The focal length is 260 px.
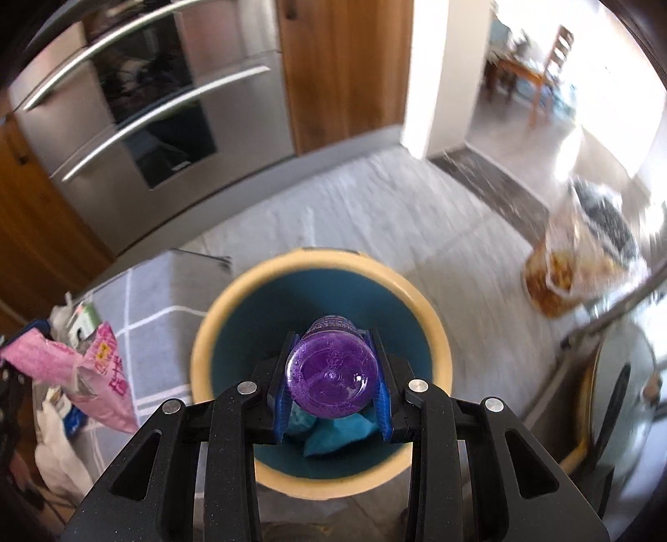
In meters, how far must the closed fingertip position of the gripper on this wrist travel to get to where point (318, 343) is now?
0.048

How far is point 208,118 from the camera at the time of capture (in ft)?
1.429

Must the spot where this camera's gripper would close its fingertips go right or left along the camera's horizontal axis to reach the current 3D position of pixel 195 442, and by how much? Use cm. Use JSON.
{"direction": "left", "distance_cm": 4.6}

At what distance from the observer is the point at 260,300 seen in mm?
291

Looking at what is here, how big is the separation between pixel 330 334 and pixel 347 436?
236 mm

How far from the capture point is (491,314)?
0.505 m

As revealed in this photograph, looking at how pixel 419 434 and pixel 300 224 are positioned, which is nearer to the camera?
pixel 419 434

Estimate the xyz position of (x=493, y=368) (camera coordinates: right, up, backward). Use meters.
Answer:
(0.339, -0.197, -0.441)

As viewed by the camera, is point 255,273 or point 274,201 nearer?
point 255,273

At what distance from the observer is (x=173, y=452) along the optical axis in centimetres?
4.5

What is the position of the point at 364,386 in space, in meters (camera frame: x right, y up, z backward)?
(0.010, -0.036, -0.079)

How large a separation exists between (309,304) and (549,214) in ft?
3.023

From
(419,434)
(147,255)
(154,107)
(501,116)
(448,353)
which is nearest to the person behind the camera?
(419,434)

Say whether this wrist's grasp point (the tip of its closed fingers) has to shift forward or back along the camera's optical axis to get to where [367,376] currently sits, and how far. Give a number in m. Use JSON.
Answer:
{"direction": "back", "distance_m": 0.050}

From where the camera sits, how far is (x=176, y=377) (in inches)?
9.75

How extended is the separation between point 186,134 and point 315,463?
62.8 cm

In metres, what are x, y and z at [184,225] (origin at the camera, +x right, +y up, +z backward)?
(-0.406, 0.137, -0.609)

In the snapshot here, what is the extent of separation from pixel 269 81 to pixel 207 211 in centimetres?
37.5

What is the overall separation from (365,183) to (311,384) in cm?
74.0

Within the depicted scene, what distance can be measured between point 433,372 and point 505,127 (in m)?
1.521

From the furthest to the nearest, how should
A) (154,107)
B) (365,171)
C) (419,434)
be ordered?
(365,171)
(154,107)
(419,434)

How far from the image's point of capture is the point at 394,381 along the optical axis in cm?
8.0

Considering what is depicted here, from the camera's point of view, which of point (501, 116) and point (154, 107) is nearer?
point (154, 107)

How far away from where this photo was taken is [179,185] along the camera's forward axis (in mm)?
512

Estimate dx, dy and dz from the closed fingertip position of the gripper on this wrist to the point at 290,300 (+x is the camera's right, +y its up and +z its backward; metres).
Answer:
(-0.055, 0.005, -0.194)

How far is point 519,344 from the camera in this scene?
1.508 ft

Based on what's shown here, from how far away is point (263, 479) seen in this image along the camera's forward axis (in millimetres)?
164
